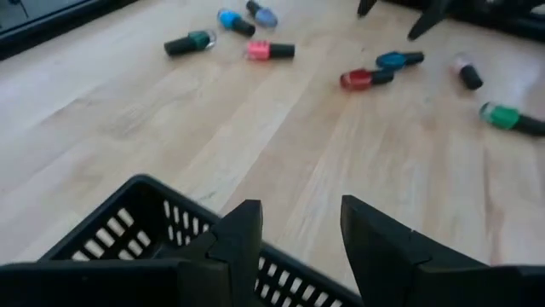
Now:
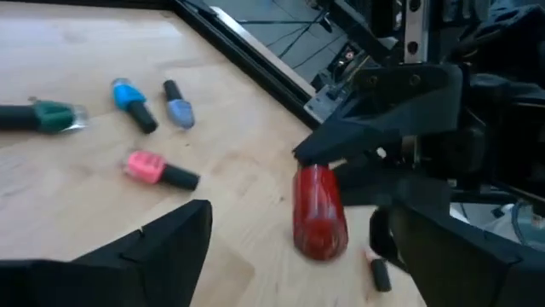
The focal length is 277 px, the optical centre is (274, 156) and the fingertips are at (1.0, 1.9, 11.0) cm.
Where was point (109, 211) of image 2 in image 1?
[247, 78]
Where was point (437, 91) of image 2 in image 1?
out of view
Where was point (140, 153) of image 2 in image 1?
[252, 43]
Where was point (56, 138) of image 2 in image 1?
[205, 53]
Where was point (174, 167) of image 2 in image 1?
[275, 45]
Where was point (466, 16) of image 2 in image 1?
out of view
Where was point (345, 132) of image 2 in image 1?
out of view
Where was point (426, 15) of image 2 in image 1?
out of view
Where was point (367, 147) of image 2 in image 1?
out of view
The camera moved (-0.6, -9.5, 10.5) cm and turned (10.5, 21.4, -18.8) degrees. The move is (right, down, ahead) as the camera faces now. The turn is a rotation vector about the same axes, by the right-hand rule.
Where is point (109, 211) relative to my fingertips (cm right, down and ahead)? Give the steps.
Match in image 1: (247, 78)
Lens distortion: small
Without the rotation = (247, 78) rotated by (-10.5, -21.4, 18.8) degrees = (159, 103)
Disparity in y = 103 - 211 = -108 px
Pixels from centre = 103 - 156 = -53 px
Depth = (focal length * move down - pixels from centre * move ahead) / disparity = (277 * (-9.5) - (-53) * 10.5) / (-108) = (-2631.5 - (-556.5)) / (-108) = -2075 / (-108) = 19.2 cm
Right of the camera ≈ -11.6 cm
Down from the camera ≈ 3.9 cm
From the fingertips = (right, down, depth) - fingertips = (-11.6, 3.9, 19.2) - (1.0, 1.9, 11.0) = (-12.6, 2.0, 8.2) cm
Would the fingertips close on that exact spot? no
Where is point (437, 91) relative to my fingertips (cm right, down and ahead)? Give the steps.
Match in image 1: out of view, so can't triangulate
Depth ≈ 12.1 cm
Right of the camera = (x - centre x) * depth / focal length = (437 - 274) * 12.1 / 277 = 7.1 cm
Down from the camera = (y - centre y) * depth / focal length = (91 - 156) * 12.1 / 277 = -2.8 cm
From the fingertips = (right, down, depth) - fingertips = (7.1, -2.8, 12.1) - (1.0, 1.9, 11.0) = (6.1, -4.7, 1.1) cm
Would the fingertips close on that exact spot? no
